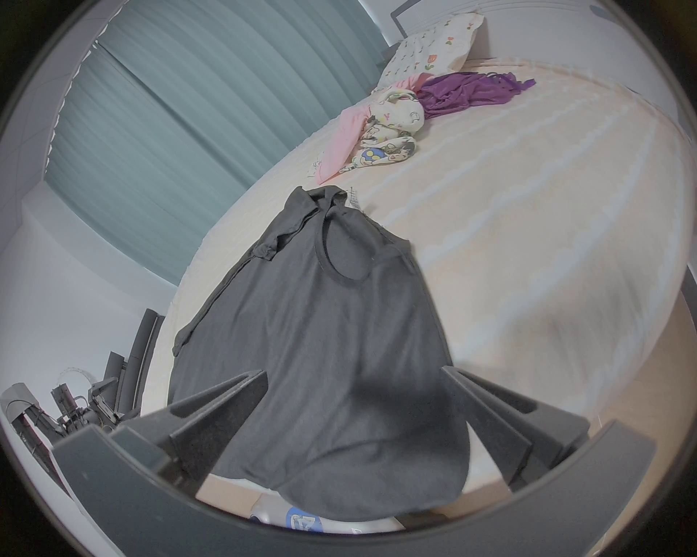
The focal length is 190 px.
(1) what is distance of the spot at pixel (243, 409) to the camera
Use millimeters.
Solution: 65
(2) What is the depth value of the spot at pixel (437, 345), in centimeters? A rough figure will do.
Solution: 11
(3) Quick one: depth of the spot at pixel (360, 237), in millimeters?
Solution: 200
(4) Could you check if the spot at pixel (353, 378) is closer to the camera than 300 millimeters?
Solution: Yes.
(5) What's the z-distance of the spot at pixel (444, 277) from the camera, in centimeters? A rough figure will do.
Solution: 14
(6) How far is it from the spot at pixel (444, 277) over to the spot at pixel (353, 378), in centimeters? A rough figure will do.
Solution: 10
